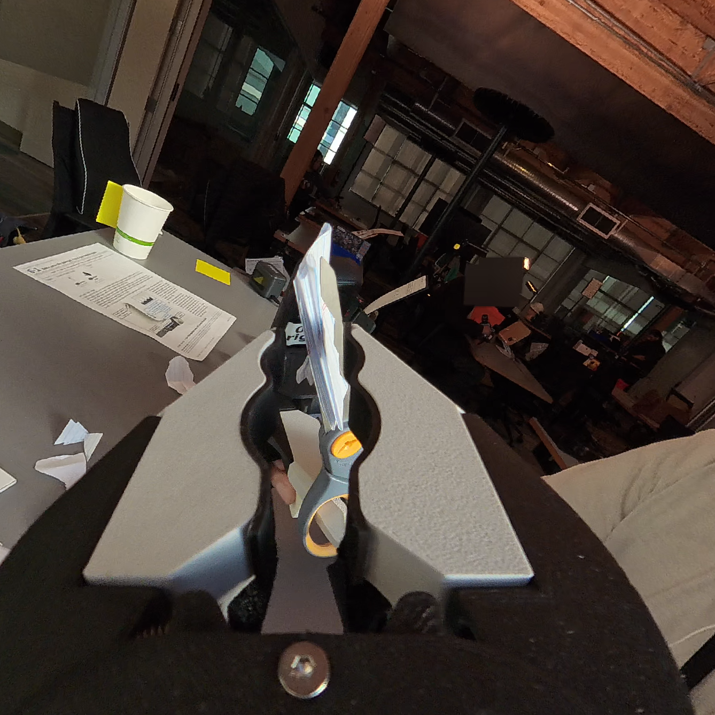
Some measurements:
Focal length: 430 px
From the lens, the point at (637, 168) is about 159.4 in away.
From the lens, the point at (534, 487) is about 3.2 in away.
From the lens, the point at (515, 682) is about 2.0 in away.
From the lens, the point at (203, 293) is about 32.2 in away.
From the lens, the point at (454, 359) is about 141.9 in away.
From the lens, the point at (195, 288) is about 32.1 in away.
